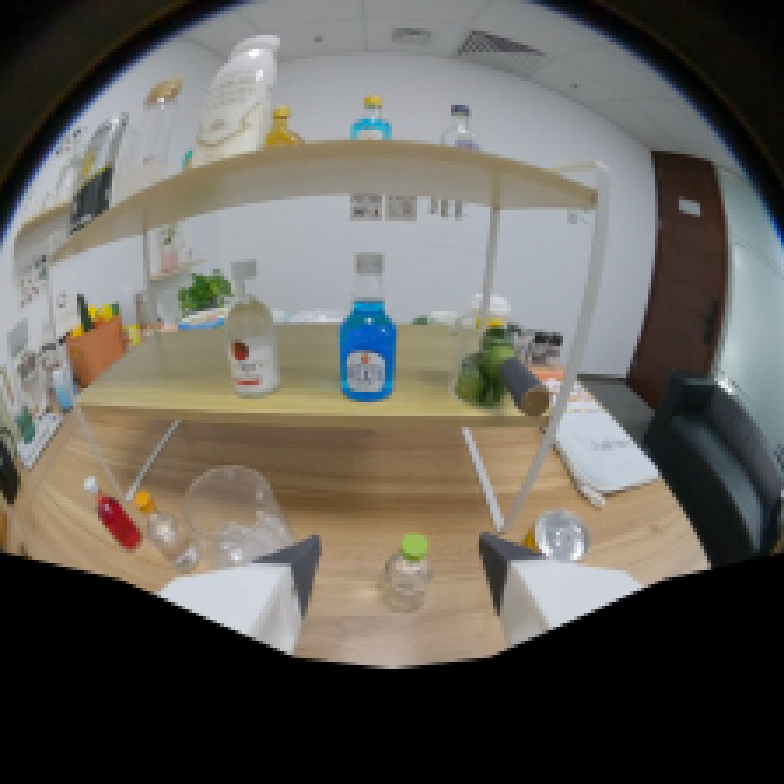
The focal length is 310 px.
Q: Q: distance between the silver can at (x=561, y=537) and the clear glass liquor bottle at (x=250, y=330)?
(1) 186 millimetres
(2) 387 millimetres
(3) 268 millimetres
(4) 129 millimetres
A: (3) 268 millimetres
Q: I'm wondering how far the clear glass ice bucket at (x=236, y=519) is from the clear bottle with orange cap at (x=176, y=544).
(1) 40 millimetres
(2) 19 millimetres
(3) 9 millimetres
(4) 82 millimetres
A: (4) 82 millimetres
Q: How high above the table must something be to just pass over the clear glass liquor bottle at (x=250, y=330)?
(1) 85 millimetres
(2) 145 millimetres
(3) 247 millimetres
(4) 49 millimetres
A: (3) 247 millimetres
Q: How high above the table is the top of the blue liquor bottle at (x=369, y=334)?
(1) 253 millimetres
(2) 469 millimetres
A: (1) 253 millimetres
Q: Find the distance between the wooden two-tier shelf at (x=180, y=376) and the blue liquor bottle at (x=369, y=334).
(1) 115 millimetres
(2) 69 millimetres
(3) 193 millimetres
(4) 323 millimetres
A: (3) 193 millimetres
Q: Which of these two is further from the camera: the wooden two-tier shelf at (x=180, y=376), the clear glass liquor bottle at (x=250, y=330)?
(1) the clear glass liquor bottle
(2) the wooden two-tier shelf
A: (2) the wooden two-tier shelf
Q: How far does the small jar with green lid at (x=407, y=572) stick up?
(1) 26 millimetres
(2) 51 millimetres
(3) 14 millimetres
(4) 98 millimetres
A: (4) 98 millimetres
